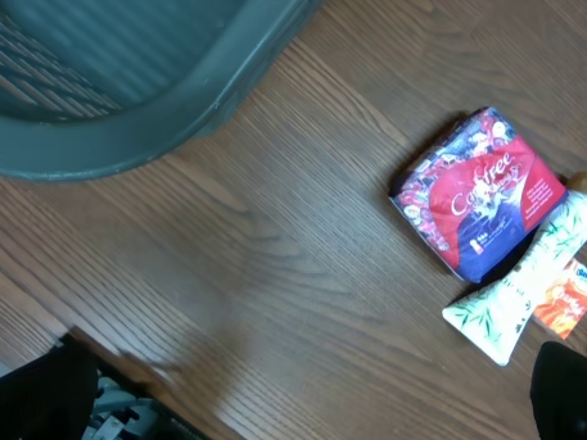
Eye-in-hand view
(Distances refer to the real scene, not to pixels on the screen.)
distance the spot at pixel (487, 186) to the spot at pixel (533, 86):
15 centimeters
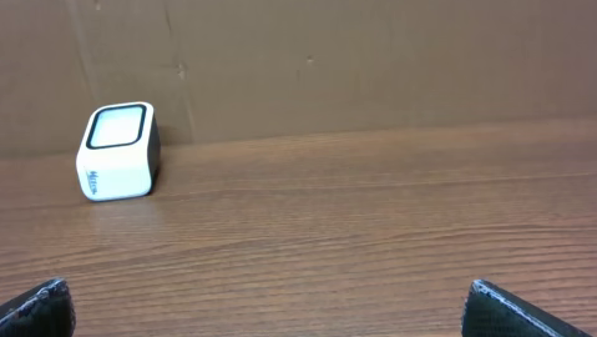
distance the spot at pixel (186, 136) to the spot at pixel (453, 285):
45 centimeters
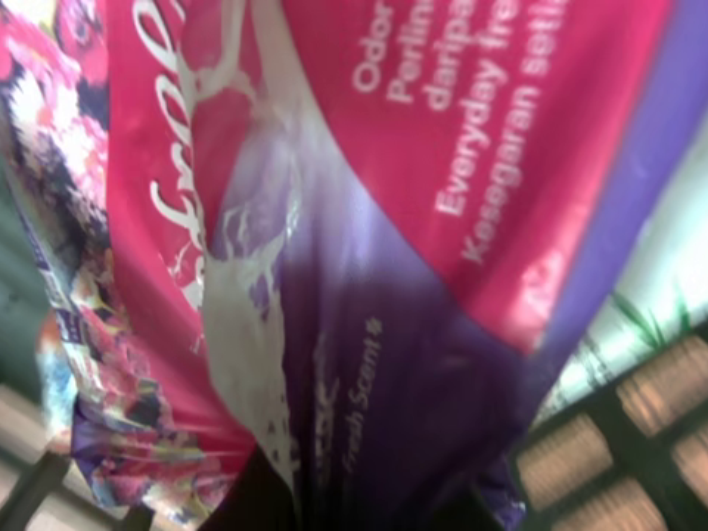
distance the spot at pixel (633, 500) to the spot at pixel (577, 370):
3 centimeters
